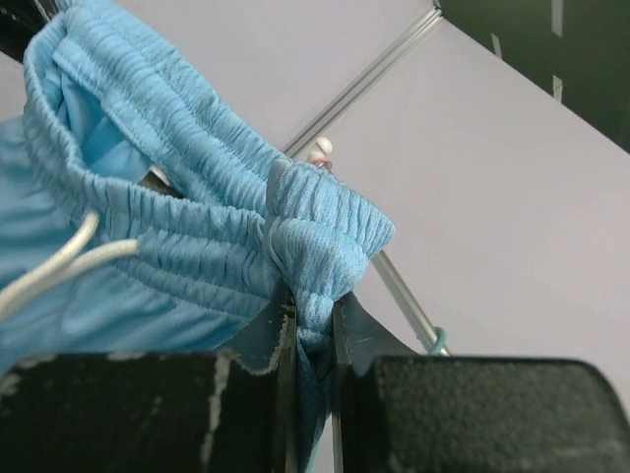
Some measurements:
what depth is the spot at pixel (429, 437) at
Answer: approximately 30 mm
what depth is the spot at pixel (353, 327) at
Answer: approximately 93 mm
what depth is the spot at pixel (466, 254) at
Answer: approximately 727 mm
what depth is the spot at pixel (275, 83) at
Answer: approximately 878 mm
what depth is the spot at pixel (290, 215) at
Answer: approximately 108 mm
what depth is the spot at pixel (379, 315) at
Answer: approximately 810 mm
